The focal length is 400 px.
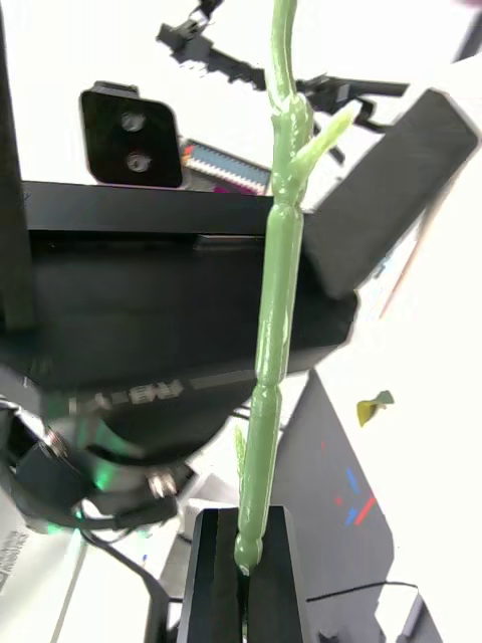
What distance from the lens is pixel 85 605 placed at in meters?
0.377

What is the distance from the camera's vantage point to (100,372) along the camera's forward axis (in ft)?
0.307

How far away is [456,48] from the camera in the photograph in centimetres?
218.1

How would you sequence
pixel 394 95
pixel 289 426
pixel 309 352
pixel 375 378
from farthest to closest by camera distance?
1. pixel 289 426
2. pixel 394 95
3. pixel 375 378
4. pixel 309 352

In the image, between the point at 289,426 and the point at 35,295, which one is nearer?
the point at 35,295

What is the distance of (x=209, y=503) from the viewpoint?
3.301 m

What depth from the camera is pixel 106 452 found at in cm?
15.2

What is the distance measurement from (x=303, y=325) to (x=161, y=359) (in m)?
0.048

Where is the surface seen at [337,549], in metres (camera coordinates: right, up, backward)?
(0.523, -1.162, -2.010)

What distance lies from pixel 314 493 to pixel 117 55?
2.695 m

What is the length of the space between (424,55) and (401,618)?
2.715m

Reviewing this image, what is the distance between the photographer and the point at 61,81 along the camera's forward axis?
6.661 ft

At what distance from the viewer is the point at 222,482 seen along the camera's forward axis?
11.097 feet

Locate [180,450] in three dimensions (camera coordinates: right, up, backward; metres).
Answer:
(-0.022, -0.051, -0.158)

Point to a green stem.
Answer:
[276, 302]

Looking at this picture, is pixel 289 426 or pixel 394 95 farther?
pixel 289 426

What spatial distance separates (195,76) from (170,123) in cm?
229.8

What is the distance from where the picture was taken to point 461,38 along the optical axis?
2.163 m
